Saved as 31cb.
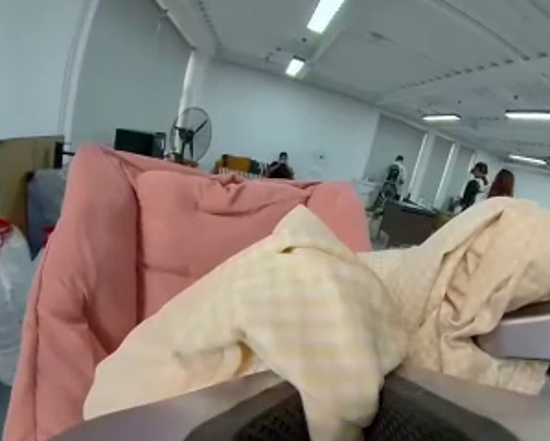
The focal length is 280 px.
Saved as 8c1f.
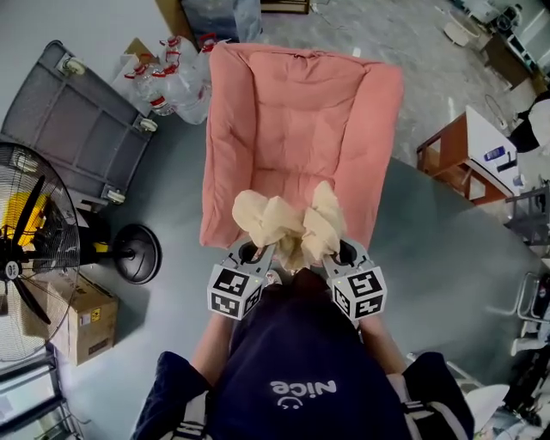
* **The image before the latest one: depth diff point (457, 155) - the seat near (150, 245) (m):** 4.60
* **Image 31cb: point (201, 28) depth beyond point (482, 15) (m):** 2.42
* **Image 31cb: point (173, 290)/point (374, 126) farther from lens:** point (374, 126)
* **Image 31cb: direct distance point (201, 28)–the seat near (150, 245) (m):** 5.02
